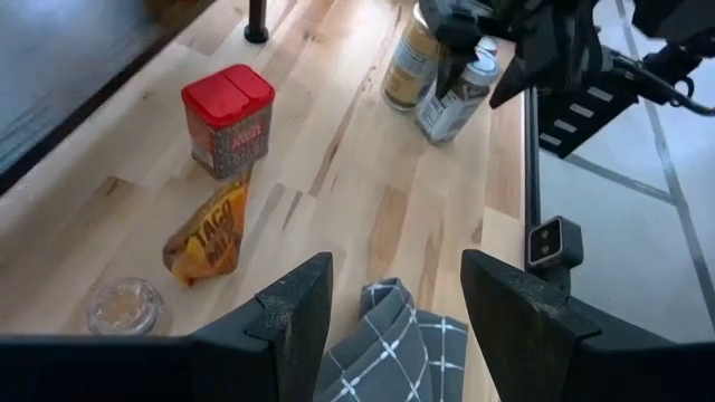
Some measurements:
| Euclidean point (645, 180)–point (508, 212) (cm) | 192 |
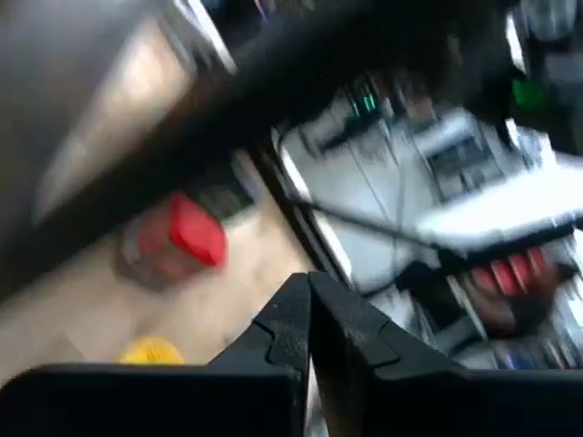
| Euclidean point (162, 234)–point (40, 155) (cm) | 13 |
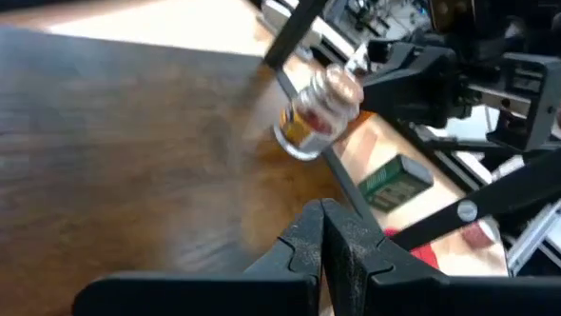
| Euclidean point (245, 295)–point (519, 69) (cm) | 21 |
